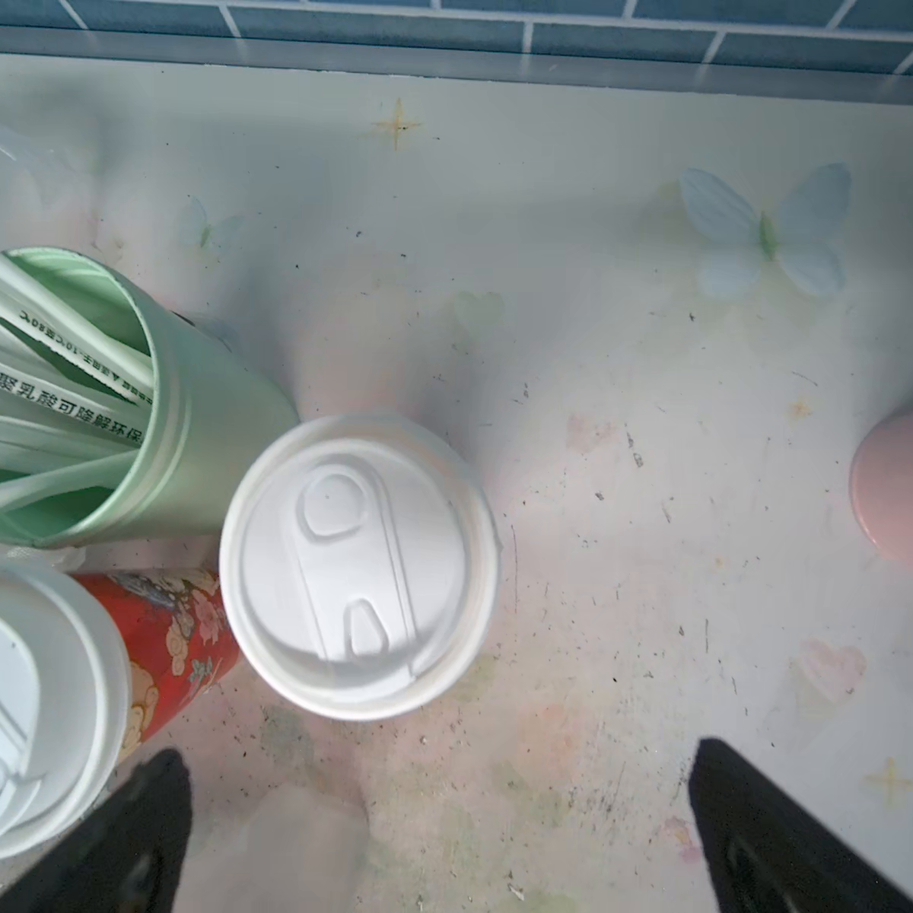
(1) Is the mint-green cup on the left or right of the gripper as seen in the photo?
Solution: left
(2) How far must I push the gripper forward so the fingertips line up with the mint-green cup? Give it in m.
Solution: 0.153
